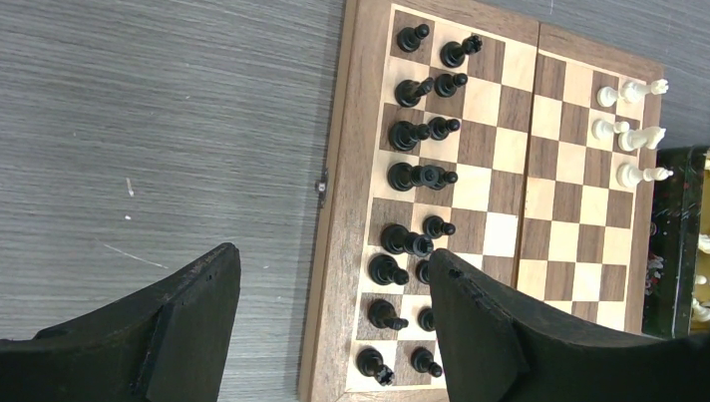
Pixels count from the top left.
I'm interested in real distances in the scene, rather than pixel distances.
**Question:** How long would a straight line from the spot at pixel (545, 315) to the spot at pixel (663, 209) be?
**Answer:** 0.373 m.

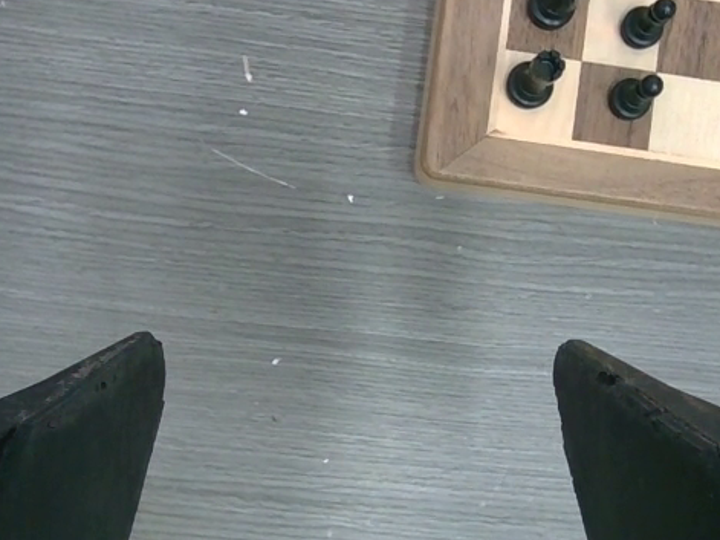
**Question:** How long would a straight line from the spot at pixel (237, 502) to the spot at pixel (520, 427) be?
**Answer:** 0.121 m.

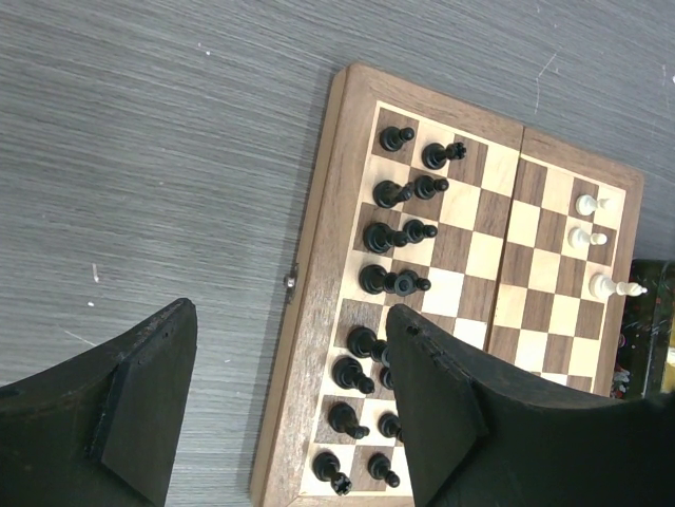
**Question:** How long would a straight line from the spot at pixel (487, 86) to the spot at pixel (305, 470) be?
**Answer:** 0.305 m.

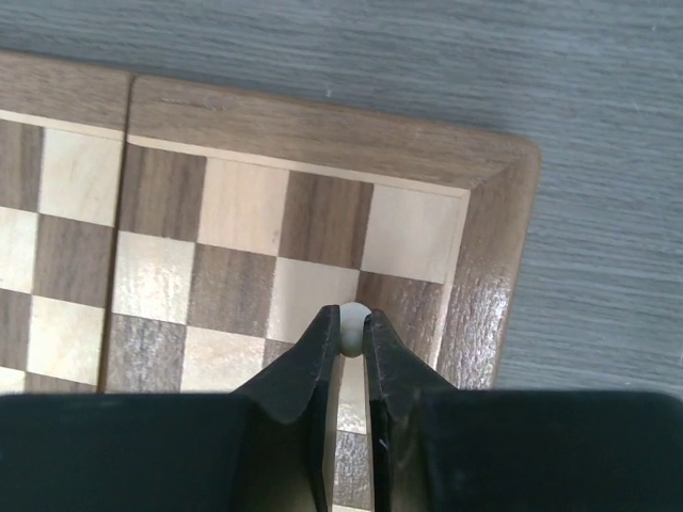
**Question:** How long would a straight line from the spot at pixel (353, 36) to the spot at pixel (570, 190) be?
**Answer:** 0.104 m.

